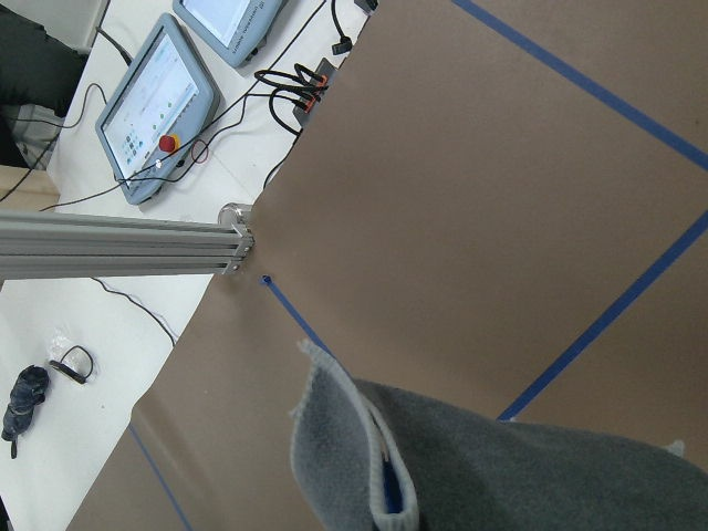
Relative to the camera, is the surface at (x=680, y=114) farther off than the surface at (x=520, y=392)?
no
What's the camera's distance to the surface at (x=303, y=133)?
I'd estimate 0.64 meters.
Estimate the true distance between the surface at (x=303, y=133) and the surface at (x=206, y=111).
Just about 0.30 meters.
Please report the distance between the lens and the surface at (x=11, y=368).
1.34 meters.
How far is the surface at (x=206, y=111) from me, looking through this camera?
0.86 meters.
